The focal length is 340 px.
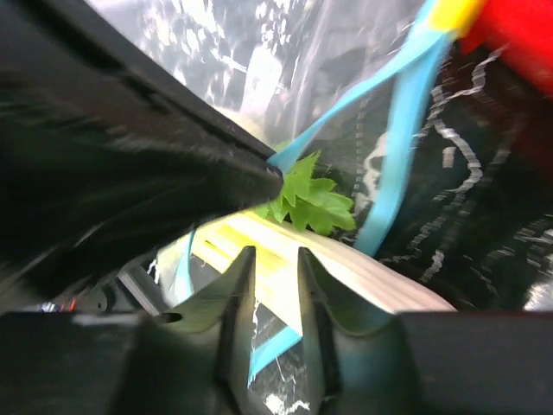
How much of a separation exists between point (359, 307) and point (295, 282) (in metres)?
0.106

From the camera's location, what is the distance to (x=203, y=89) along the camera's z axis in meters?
0.299

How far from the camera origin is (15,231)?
7.0 centimetres

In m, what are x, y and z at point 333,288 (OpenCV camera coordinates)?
(0.015, 0.022, 0.096)

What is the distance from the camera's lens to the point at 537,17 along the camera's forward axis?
10.0 centimetres

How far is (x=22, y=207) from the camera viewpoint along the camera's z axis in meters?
0.070

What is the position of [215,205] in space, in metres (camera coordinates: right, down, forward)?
(-0.021, -0.002, 0.110)

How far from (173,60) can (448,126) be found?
0.264 m

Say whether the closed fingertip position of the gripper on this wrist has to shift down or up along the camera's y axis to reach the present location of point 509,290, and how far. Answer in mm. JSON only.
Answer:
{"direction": "down", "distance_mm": 19}

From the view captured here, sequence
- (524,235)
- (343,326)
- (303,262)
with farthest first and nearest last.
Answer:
1. (524,235)
2. (303,262)
3. (343,326)

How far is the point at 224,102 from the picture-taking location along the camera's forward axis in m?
0.283

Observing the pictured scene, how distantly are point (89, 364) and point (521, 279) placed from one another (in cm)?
18.6

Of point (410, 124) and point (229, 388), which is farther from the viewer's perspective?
point (410, 124)

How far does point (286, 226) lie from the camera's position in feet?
0.661

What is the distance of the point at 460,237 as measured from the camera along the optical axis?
17.6 cm

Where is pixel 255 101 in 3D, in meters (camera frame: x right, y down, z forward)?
(-0.019, -0.086, 0.264)

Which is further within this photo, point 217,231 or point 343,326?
point 217,231

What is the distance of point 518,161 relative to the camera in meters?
0.164

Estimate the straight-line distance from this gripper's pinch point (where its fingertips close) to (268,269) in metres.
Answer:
0.051

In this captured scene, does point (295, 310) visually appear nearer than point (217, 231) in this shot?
Yes

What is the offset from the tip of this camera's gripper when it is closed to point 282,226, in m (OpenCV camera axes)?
(0.003, -0.010, 0.052)

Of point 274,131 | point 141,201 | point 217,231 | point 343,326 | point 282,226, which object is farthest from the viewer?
point 274,131

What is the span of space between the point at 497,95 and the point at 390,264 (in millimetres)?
105

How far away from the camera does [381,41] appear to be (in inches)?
8.24

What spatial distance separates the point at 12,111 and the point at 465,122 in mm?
192

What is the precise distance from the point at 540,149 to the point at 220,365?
0.574 feet

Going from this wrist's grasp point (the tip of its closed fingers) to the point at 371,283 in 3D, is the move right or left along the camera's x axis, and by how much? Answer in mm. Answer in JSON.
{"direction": "right", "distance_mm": 46}
